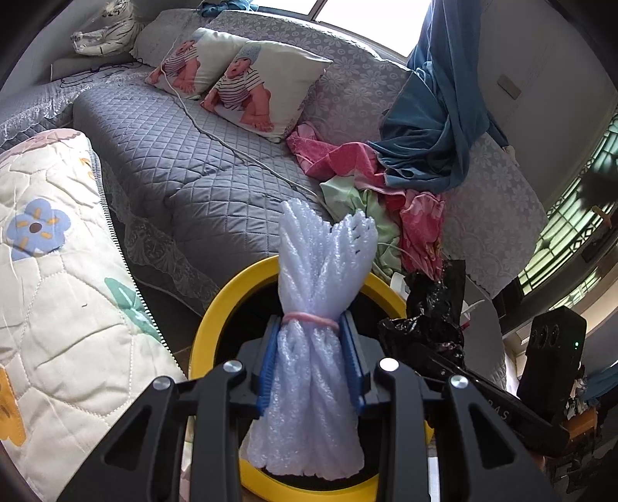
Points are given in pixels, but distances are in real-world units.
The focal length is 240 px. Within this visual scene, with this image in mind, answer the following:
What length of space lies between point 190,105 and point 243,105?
21.4 cm

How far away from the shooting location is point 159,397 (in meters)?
0.054

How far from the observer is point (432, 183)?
1.732ft

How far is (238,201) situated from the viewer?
0.413 metres

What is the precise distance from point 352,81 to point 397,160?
41.0 centimetres

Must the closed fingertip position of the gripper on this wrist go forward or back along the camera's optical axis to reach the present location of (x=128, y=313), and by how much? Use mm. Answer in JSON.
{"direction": "forward", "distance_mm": 26}

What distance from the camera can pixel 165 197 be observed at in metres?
0.382

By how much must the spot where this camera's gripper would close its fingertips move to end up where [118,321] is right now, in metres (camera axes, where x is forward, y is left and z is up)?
(0.006, 0.148, -0.011)

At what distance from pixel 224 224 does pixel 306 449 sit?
0.370 m

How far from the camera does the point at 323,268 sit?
0.119 m

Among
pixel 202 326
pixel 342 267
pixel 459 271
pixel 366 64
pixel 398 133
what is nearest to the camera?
pixel 342 267

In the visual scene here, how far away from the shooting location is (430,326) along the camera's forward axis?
0.169 metres

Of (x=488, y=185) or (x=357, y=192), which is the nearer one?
(x=357, y=192)

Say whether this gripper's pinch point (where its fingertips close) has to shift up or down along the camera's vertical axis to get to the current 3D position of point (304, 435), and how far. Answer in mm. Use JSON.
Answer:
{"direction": "down", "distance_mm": 32}

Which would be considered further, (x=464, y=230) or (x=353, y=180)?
(x=464, y=230)

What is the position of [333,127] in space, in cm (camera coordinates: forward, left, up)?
(74.1, -8.7, 48.0)

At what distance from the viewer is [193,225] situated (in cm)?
39.1

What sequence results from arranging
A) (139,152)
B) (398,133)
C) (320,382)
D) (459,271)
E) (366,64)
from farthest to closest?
(366,64) > (398,133) > (139,152) > (459,271) > (320,382)

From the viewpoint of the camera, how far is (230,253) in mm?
381

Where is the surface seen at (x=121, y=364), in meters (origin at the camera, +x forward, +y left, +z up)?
(0.113, 0.128, -0.069)

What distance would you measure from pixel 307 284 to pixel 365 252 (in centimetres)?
3.9

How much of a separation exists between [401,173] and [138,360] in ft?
1.980

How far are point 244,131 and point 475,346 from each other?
0.935 m

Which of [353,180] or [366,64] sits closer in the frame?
[353,180]

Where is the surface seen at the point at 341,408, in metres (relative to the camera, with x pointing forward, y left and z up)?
(0.082, -0.013, -0.058)

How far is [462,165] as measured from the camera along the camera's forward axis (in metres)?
0.561

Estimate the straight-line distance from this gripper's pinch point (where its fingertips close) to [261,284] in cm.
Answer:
10.3
